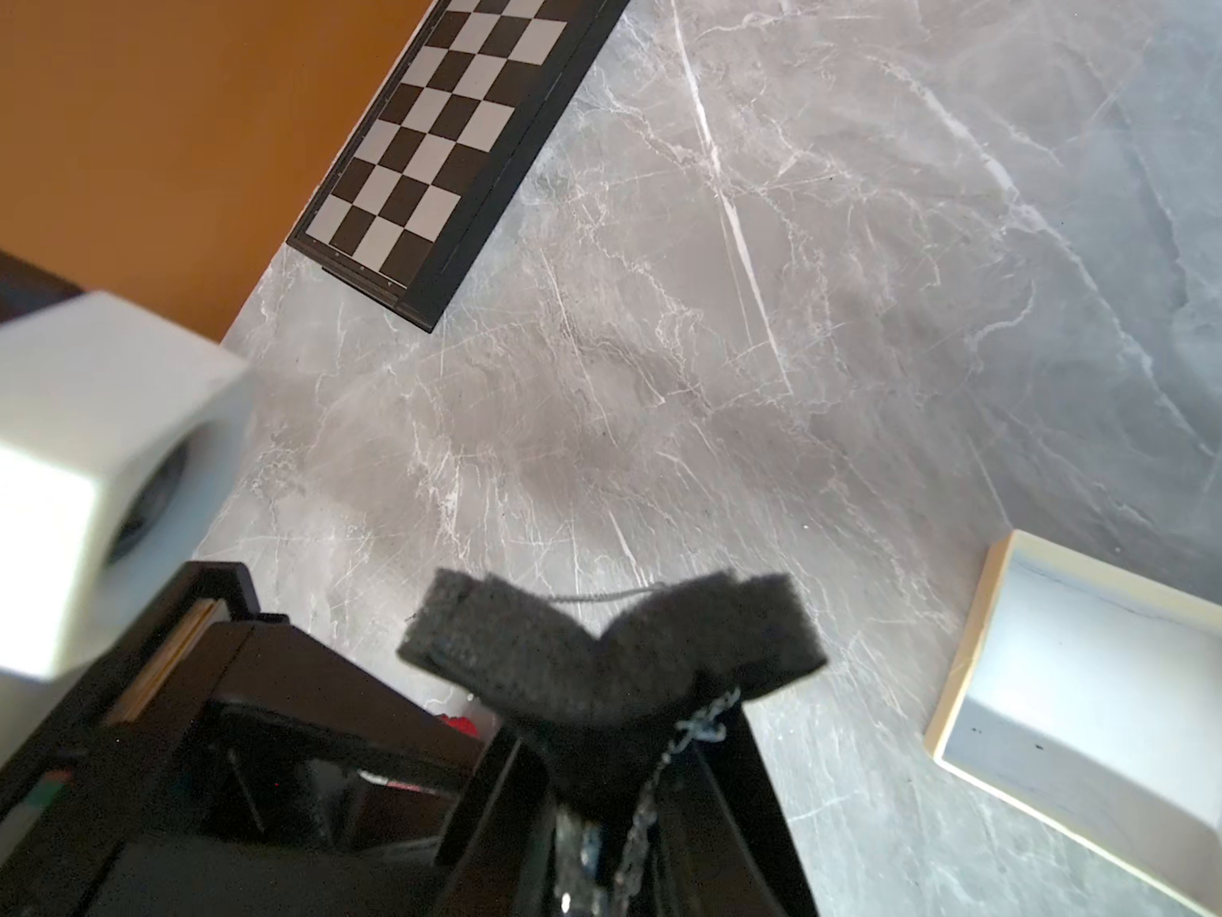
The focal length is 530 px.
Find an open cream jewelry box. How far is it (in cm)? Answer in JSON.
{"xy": [1129, 724], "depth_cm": 19.5}
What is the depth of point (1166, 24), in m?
0.260
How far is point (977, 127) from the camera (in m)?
0.281
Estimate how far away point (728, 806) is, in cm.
7.0
